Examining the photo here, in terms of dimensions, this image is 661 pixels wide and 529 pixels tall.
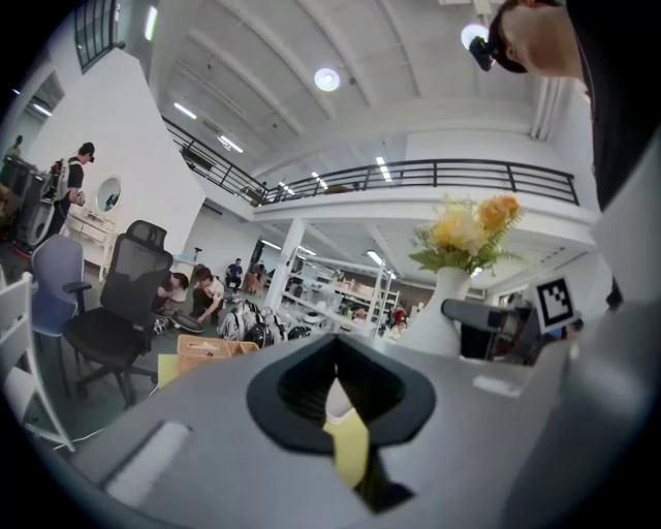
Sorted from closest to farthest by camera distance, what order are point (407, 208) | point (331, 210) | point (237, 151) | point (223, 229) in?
point (407, 208) < point (331, 210) < point (223, 229) < point (237, 151)

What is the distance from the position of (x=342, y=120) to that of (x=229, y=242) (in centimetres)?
564.3

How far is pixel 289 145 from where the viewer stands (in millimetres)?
5161

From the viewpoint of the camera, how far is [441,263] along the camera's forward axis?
0.724 feet

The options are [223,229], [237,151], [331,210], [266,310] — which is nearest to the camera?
[266,310]

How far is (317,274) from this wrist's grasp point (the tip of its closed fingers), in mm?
2599

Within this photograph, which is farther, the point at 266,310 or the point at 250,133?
the point at 250,133

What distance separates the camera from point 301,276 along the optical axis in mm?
2893

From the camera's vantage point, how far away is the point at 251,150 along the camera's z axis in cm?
559.8

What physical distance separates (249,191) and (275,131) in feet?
8.820

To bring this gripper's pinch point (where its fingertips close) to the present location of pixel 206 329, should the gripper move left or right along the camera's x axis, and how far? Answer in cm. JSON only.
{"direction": "left", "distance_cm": 181.1}

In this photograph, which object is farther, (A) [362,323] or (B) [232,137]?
(B) [232,137]

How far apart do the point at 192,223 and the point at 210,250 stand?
2.652 meters

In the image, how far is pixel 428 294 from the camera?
21.013 ft

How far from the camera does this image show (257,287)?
5841 mm

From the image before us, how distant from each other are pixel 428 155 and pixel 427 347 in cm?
366.0

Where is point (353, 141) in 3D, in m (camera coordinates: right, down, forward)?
(0.567, -3.205, 3.600)

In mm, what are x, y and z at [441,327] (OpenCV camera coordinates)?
(143, 89, 172)

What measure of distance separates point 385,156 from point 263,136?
4.797 m

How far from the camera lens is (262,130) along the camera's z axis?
15.397 feet

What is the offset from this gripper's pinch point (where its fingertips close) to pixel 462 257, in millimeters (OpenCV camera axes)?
(186, -56, 85)

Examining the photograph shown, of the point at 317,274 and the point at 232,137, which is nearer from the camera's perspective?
the point at 317,274

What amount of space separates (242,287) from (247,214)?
119.62 inches

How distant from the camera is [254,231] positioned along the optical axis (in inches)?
226.09

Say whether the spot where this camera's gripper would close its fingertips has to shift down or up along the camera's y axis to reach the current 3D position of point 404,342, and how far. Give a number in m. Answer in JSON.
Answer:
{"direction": "down", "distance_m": 0.061}

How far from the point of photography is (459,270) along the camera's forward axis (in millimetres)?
202

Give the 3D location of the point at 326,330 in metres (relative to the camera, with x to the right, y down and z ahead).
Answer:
(-0.102, 1.243, 2.618)
